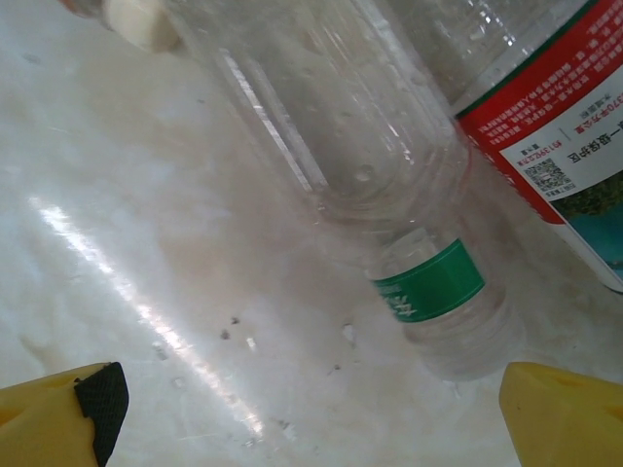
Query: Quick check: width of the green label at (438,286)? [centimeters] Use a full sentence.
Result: Width-wise, the green label at (438,286) comes in at 1.8 centimeters.
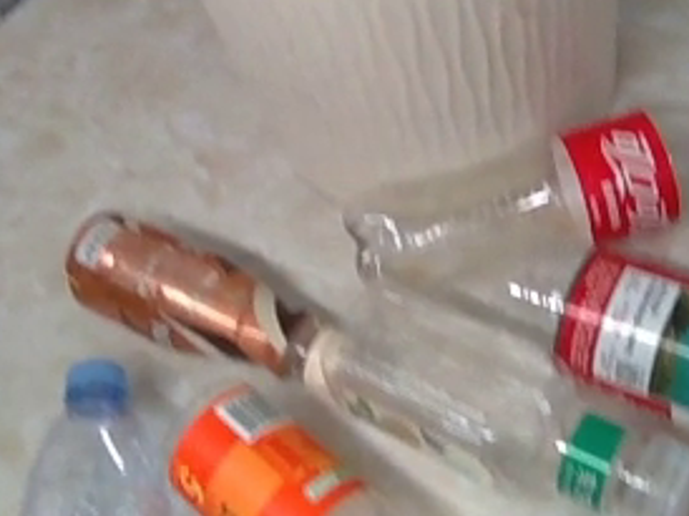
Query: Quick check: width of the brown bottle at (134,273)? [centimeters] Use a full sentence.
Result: Width-wise, the brown bottle at (134,273) comes in at 5.3 centimeters.
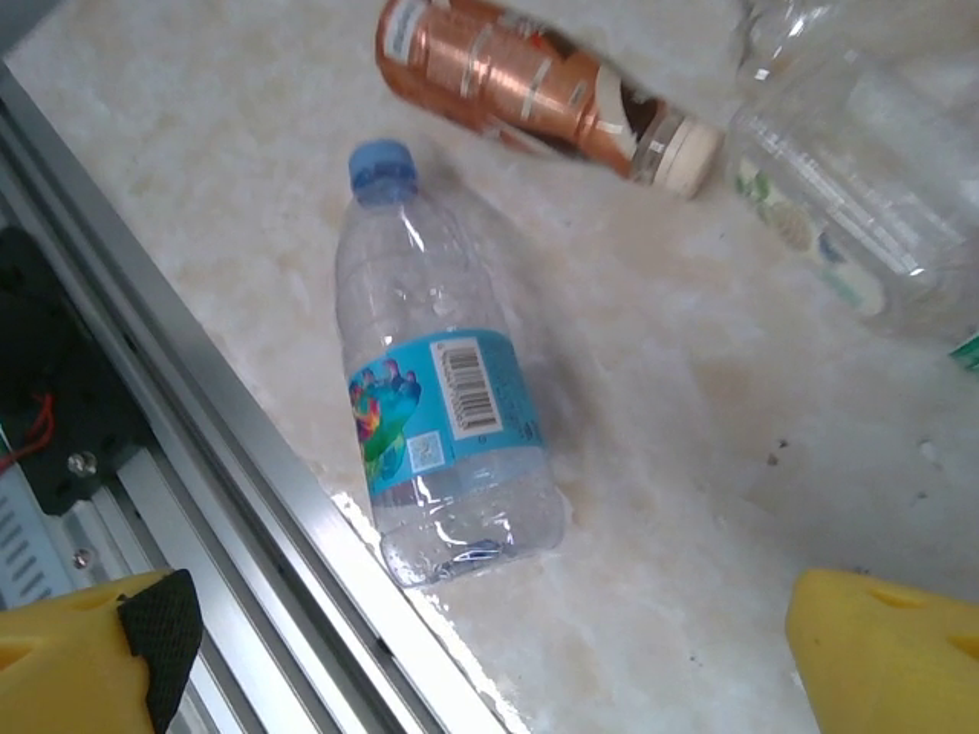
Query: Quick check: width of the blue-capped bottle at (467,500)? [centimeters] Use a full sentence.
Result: Width-wise, the blue-capped bottle at (467,500) comes in at 6.4 centimeters.
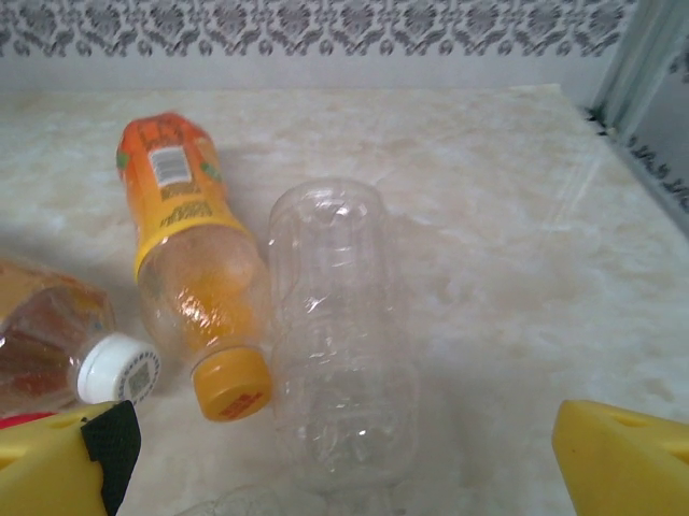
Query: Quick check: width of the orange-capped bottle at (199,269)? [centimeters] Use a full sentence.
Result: Width-wise, the orange-capped bottle at (199,269) comes in at 5.9 centimeters.
